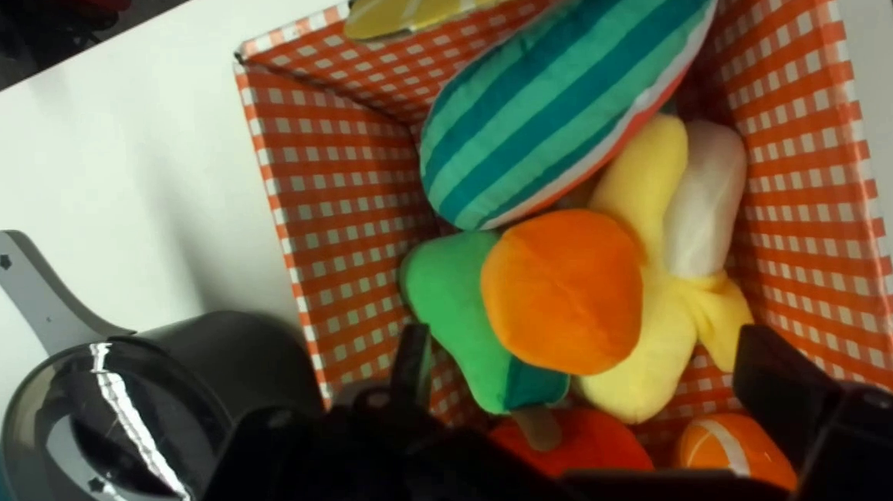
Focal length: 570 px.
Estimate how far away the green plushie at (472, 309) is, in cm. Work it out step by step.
Physical span ≈ 7.4 cm
Edges: (437, 238), (520, 408)
Apparent span = √((520 - 437)² + (408 - 238)²) = 189 px
Depth = focal length × physical span / apparent span = 570 × 7.4 / 189 = 22.3 cm
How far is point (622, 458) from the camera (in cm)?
22.0
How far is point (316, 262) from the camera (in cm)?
20.4
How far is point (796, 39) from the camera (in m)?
0.157
